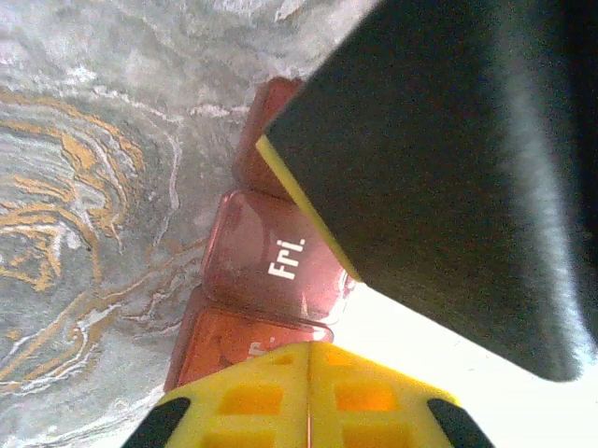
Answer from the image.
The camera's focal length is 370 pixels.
Looking at this photo, would you say pixel 360,245 is nearer to the camera than the red translucent pill organiser seen at 245,233?
Answer:
yep
Give the 3D distance separating the dark bulk seen at 448,168 and the red translucent pill organiser seen at 245,233. (in centimetres) Tell me briefly.
Answer:
Around 6.2 centimetres.
Which one is farther, camera-wise: pixel 425,357 or the dark bulk seen at 448,168? Answer in a sentence.
Answer:
Pixel 425,357 sits farther back.
